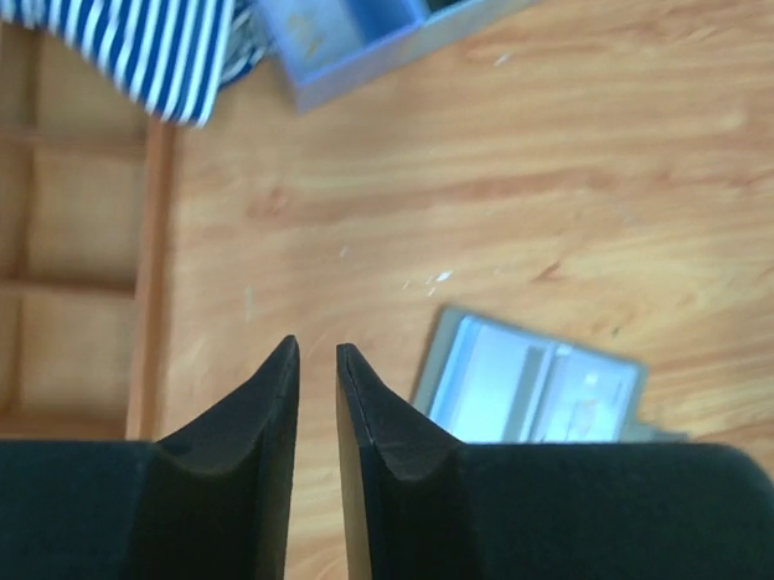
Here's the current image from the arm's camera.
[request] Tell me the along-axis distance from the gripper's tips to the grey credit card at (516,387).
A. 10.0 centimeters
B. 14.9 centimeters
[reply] A. 10.0 centimeters
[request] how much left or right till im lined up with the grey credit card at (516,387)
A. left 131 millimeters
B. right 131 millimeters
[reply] B. right 131 millimeters
